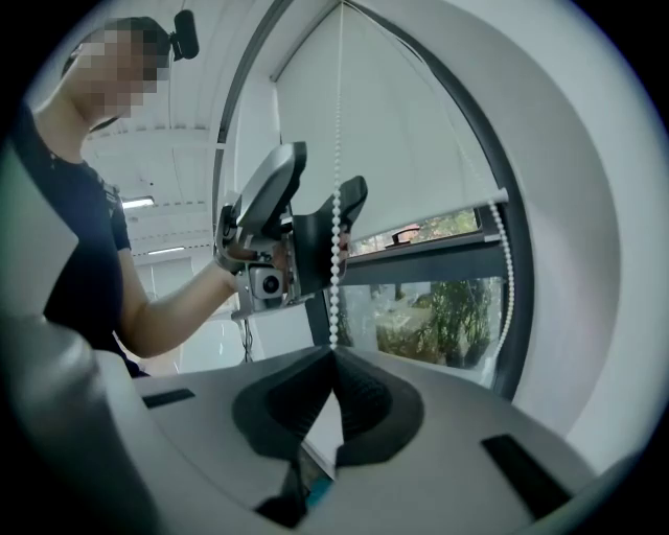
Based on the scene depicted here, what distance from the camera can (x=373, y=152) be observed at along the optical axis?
355 mm

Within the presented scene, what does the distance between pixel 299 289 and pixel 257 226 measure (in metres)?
0.073

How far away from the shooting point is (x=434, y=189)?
27.6 centimetres

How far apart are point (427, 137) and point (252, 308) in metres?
0.440

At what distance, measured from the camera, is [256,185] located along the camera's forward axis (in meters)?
0.098

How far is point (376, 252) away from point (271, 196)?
0.389 meters

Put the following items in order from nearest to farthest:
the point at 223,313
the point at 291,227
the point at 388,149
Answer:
the point at 291,227, the point at 388,149, the point at 223,313

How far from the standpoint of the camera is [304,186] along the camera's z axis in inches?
24.23

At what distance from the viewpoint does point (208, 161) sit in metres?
1.409

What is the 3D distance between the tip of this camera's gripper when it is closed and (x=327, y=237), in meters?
0.101

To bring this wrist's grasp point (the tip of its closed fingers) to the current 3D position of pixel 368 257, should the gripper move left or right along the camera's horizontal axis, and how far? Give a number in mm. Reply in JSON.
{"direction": "right", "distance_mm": 104}

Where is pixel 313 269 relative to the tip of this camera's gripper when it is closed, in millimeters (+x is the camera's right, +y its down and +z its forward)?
(-17, -54, 53)

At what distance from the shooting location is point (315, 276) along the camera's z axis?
159 mm

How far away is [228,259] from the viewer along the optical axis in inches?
5.16

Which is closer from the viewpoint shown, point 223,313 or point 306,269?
point 306,269

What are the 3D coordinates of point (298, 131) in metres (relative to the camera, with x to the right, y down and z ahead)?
(-0.178, -0.649, 0.585)

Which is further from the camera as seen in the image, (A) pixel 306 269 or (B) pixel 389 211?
(B) pixel 389 211

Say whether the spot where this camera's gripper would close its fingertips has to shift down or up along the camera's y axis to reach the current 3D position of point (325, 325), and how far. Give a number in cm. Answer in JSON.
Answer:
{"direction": "down", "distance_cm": 24.5}

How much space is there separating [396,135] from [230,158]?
6.153ft

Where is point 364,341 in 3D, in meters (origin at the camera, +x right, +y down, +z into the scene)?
(0.180, 0.465, 0.961)

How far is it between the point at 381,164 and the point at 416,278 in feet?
1.001

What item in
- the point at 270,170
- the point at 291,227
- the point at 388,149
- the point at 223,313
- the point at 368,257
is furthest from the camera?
the point at 223,313

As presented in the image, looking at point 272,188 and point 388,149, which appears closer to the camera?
point 272,188

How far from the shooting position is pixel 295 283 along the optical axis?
0.158 meters

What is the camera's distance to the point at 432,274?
34.3cm

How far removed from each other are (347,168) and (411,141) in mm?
203

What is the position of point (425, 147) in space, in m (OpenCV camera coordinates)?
(0.193, -0.263, 0.262)
